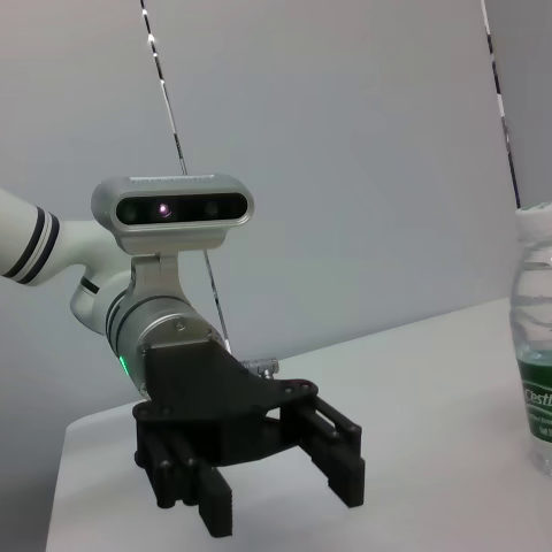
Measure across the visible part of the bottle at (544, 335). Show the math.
True size ≈ 17.8 cm
Opposite edges: (544, 204), (544, 472)
Size in the image = 472 - 204 = 268 px
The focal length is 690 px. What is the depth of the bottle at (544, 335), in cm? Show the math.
Distance = focal length · true size / size in the image = 690 · 17.8 / 268 = 45.8 cm
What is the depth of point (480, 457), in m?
0.513
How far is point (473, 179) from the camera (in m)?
0.877
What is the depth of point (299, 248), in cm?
86.3
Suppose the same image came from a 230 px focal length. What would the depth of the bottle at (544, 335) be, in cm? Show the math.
Distance = focal length · true size / size in the image = 230 · 17.8 / 268 = 15.3 cm
